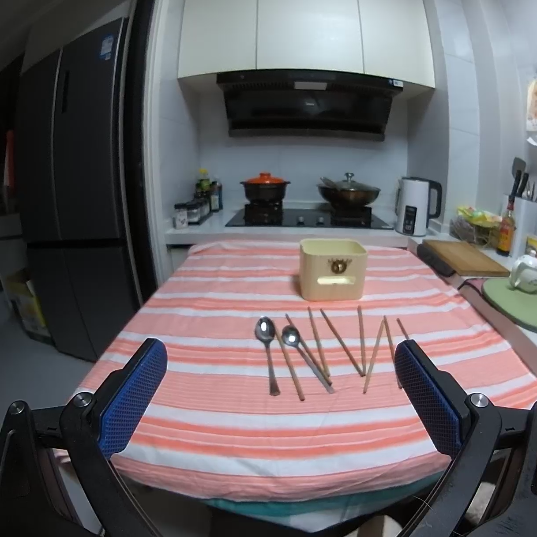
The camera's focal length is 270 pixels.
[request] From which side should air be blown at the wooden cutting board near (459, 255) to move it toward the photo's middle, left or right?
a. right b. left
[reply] a
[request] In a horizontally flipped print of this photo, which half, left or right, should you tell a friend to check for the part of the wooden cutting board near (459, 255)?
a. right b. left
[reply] b
